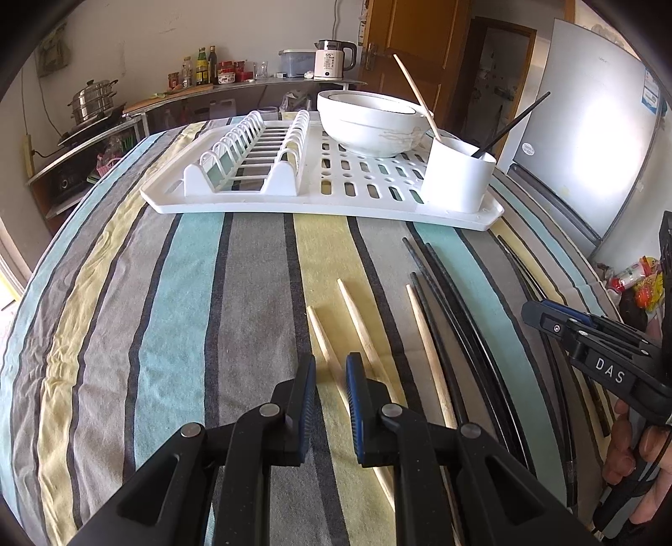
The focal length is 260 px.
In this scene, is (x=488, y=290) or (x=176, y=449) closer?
(x=176, y=449)

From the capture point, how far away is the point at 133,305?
139mm

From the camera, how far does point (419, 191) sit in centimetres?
25.1

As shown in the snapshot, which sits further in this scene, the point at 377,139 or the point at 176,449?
the point at 377,139

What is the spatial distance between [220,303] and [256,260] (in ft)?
0.137

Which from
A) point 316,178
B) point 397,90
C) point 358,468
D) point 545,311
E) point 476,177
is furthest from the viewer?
point 397,90

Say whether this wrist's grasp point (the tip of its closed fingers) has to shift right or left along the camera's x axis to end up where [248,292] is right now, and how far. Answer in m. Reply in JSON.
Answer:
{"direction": "left", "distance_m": 0.053}

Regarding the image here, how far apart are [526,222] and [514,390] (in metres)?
0.265

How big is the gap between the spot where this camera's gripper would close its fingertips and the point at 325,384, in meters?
0.013

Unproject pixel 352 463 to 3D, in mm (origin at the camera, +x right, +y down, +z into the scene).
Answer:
(9, 78, 101)

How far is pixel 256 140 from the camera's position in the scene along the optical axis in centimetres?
31.5

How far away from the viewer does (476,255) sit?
0.676ft

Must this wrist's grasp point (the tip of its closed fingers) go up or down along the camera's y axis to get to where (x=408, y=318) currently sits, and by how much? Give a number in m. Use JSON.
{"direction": "up", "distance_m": 0.020}

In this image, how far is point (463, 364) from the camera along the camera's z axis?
0.137 m

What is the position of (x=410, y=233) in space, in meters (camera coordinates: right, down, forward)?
(0.066, -0.052, 0.210)

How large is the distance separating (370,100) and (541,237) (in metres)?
0.314

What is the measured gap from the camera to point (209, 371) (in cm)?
12.1

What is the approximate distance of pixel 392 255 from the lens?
190 millimetres

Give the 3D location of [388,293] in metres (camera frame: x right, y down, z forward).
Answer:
(0.036, -0.001, 0.167)

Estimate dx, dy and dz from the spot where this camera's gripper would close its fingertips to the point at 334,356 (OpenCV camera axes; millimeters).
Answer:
(1, -1, 5)

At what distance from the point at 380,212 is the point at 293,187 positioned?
7.7 cm

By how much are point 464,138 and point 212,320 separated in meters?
3.754

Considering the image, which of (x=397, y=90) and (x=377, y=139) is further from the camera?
(x=397, y=90)

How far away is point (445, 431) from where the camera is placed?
6.9cm

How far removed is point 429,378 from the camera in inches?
5.21

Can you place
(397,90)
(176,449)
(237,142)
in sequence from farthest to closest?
(397,90) > (237,142) > (176,449)

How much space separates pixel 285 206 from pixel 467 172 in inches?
6.49
